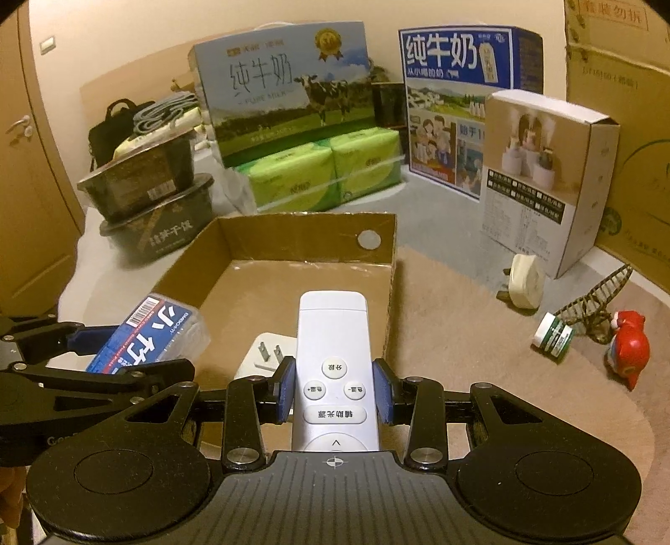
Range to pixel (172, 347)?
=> I'd say 16.8 cm.
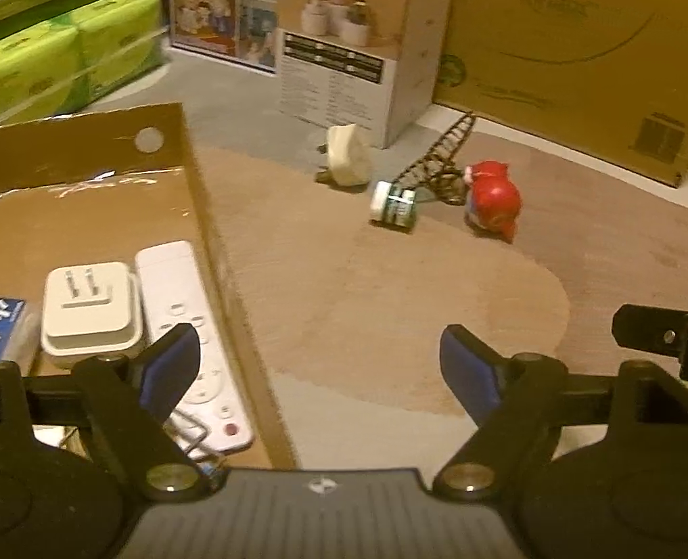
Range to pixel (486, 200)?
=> I'd say 37.9 cm.
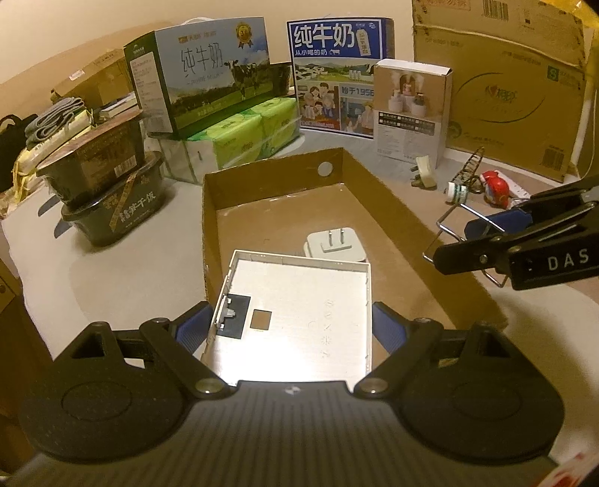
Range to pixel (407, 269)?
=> I'd say 29.1 cm.
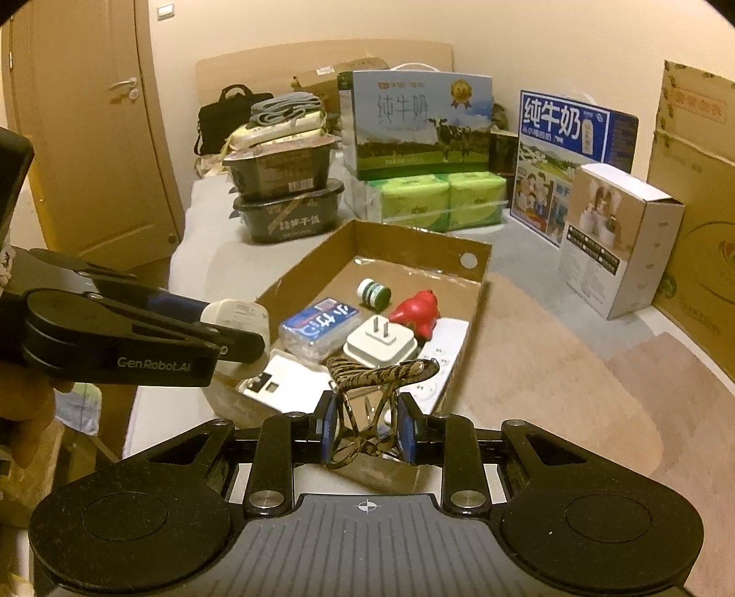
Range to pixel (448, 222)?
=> I'd say 59.6 cm.
